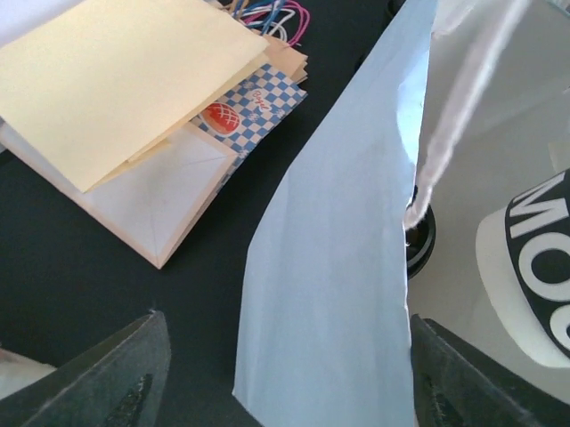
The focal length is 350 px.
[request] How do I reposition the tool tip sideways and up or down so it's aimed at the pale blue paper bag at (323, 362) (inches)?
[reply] Right: 0.5 inches, down: 1.3 inches
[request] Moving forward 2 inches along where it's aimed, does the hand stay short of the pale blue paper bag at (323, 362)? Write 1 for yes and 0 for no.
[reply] 0
